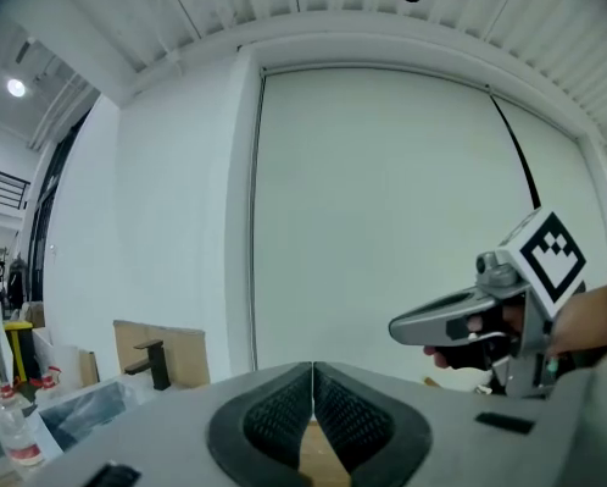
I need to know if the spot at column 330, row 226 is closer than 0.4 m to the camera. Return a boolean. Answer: False
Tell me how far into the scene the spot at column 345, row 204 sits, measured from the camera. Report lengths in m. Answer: 0.79 m.
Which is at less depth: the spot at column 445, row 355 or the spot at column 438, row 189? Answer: The spot at column 445, row 355.
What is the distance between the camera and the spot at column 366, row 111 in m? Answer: 0.91 m.
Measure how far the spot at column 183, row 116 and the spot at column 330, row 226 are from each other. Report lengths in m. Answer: 1.01 m.
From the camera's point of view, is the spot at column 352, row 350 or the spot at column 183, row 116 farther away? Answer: The spot at column 183, row 116.
